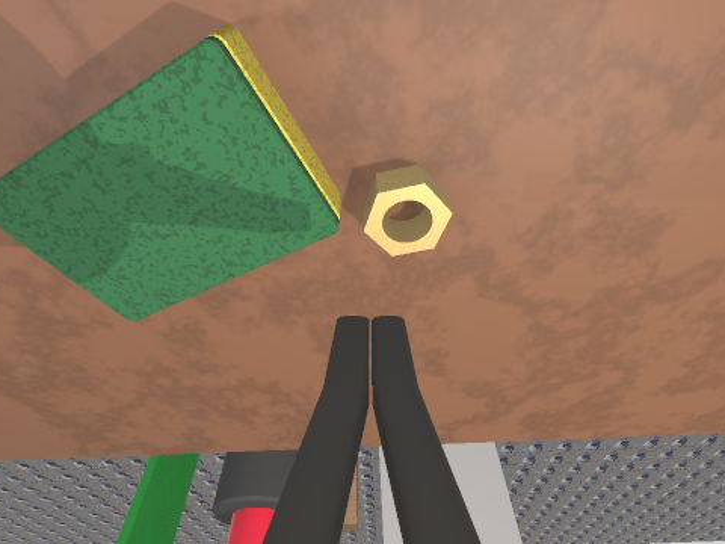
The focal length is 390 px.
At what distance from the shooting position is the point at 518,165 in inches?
6.35

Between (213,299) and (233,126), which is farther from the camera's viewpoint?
(213,299)

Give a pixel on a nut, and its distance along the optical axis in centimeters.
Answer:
[413, 228], 17.2 centimeters

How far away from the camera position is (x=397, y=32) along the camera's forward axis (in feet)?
0.424

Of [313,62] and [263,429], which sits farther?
[263,429]

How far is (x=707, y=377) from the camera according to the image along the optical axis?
0.875 feet

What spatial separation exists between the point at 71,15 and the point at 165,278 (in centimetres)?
9.5

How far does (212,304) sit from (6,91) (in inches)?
4.68

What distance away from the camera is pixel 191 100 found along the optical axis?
11.7cm

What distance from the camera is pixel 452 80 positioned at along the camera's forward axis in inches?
5.49

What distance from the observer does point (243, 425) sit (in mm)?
299

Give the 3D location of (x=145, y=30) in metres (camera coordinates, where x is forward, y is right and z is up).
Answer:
(0.128, -0.072, 0.079)

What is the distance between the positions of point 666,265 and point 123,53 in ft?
0.847

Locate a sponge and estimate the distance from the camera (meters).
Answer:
(171, 185), 0.136 meters

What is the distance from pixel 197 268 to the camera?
0.161m

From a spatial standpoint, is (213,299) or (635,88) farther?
(213,299)

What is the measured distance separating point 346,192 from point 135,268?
9.3 cm

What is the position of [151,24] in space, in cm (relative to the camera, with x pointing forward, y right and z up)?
(12.7, -6.9, 8.1)

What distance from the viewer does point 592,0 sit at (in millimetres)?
124
